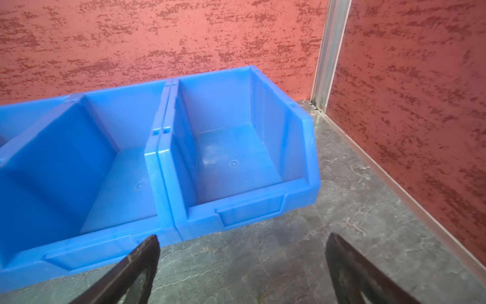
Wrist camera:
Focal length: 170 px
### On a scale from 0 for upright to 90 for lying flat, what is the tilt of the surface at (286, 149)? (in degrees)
1°

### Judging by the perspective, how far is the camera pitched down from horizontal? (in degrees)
41°

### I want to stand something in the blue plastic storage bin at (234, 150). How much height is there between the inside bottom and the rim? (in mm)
110 mm

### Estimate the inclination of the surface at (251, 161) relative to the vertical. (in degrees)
90°

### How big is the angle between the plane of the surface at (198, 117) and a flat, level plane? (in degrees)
89°

